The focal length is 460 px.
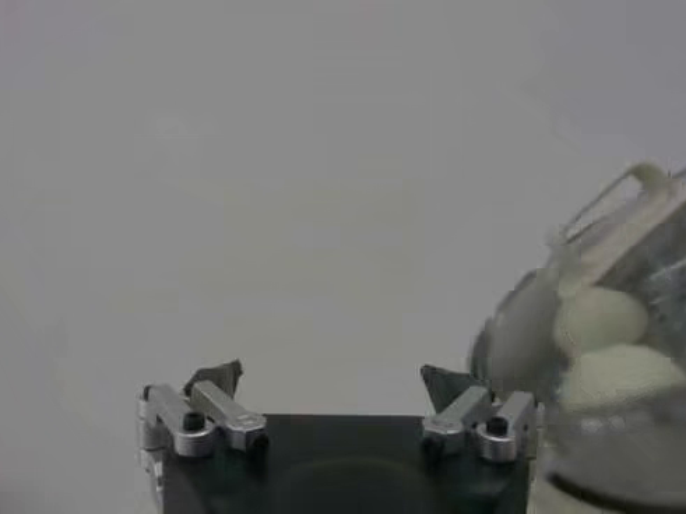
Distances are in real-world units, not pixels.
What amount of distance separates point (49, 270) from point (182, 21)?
40.1 cm

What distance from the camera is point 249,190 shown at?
0.635 metres

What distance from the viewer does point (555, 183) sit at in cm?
64.0

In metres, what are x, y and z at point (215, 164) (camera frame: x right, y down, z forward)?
(-0.179, -0.130, 0.635)

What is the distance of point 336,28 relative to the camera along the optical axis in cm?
63.8

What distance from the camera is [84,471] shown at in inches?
24.86

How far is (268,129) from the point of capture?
637mm

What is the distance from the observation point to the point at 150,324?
0.632m

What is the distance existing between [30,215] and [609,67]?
832mm

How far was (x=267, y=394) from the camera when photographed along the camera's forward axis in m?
0.637

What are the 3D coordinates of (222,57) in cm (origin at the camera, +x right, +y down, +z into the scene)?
(-17.0, -28.0, 63.7)

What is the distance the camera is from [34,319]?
629mm

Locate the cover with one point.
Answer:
(621, 210)

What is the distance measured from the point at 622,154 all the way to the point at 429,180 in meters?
0.261

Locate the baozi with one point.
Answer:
[602, 320]

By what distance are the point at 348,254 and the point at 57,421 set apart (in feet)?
1.575
